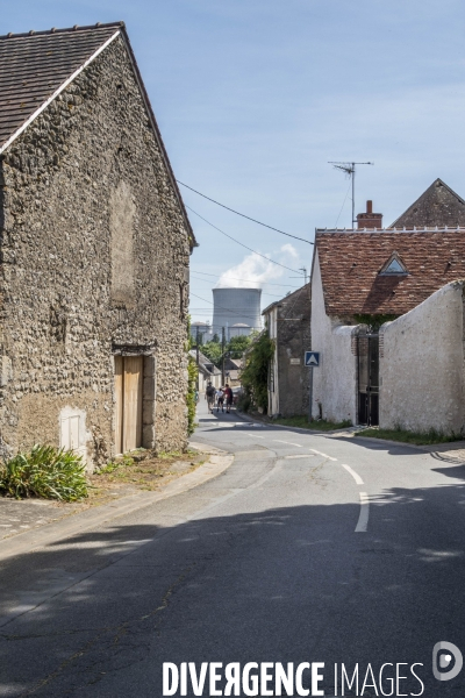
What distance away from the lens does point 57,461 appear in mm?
12023

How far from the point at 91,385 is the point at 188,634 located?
32.5 feet

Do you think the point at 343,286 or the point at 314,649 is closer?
the point at 314,649

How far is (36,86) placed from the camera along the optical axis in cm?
1330

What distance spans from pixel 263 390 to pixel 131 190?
2968 centimetres

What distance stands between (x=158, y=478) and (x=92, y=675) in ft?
32.6

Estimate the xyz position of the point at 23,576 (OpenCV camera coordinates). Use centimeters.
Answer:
(-186, 203, 714)

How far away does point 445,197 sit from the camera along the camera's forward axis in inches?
1652

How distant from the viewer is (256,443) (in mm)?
23234

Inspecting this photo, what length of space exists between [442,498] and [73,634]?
7.27 m

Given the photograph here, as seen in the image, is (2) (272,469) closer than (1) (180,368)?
Yes

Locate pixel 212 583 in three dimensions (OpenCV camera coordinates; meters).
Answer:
(-0.17, 1.95, 6.65)

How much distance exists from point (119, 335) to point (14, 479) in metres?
5.31

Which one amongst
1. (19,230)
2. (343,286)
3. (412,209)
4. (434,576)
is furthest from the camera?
(412,209)

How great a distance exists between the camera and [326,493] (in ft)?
39.3

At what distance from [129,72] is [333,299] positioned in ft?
58.0

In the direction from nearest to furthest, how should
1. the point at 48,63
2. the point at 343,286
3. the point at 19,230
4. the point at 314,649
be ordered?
the point at 314,649
the point at 19,230
the point at 48,63
the point at 343,286

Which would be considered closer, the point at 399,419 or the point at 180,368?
the point at 180,368

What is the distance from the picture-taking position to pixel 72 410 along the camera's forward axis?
13953mm

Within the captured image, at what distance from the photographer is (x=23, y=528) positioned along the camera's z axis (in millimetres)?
9383

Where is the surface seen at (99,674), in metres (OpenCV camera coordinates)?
(-0.77, 1.88, 4.64)

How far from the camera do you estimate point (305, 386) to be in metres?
40.6

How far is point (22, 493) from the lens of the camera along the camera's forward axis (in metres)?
11.2
